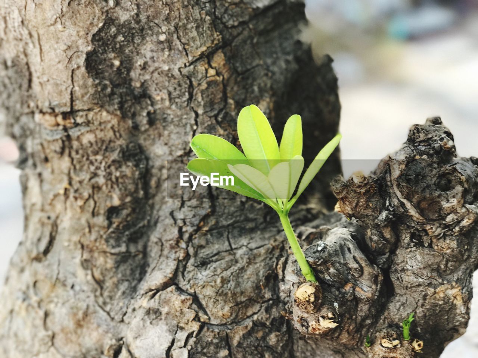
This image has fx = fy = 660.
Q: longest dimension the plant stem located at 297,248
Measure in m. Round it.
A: Approximately 0.04 metres.
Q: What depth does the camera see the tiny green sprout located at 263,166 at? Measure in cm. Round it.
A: About 36 centimetres from the camera.
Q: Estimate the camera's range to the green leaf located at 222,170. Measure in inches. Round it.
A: I'd say 14 inches.
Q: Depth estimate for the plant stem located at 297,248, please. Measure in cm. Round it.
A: Estimated at 36 centimetres.
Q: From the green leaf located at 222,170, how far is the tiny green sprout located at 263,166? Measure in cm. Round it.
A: ~2 centimetres
